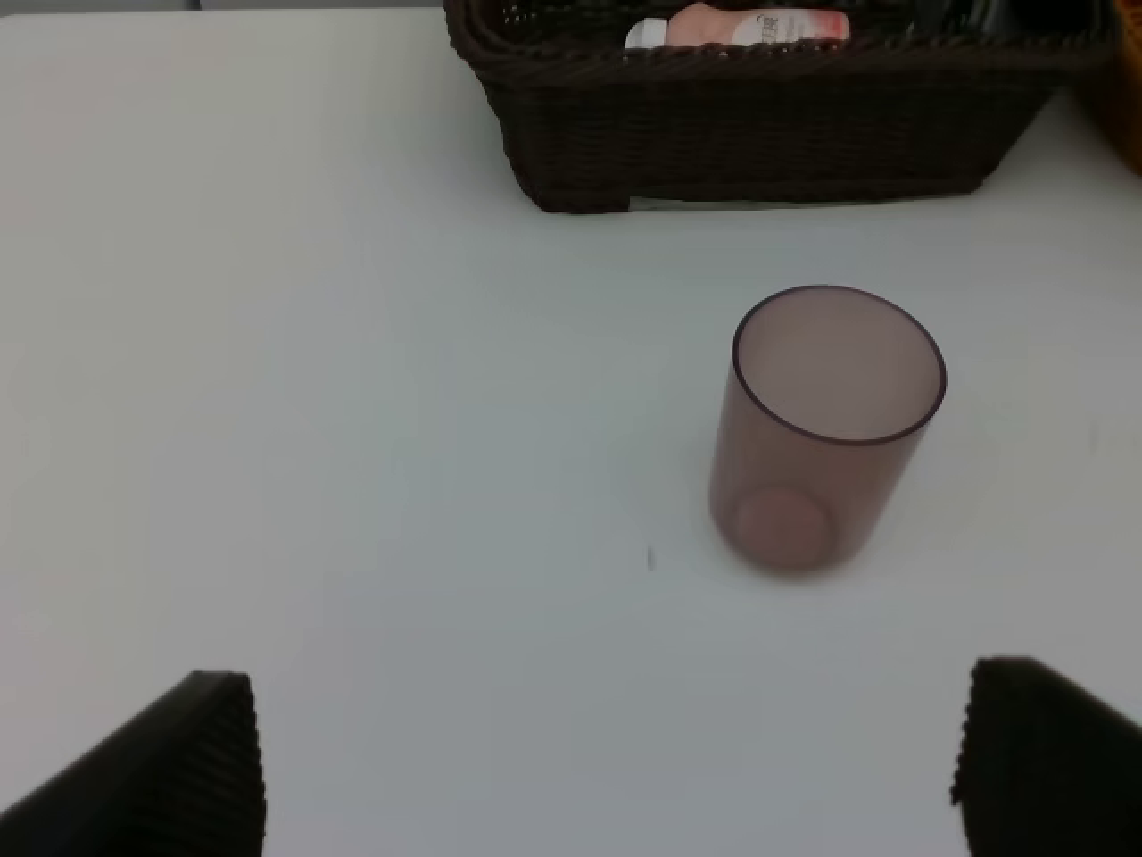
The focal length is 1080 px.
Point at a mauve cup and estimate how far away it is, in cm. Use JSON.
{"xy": [839, 375], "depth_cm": 38.8}
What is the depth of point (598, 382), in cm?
46.6
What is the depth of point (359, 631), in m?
0.390
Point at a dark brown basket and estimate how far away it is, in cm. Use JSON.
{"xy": [885, 115], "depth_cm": 48.9}
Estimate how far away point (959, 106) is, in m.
0.488
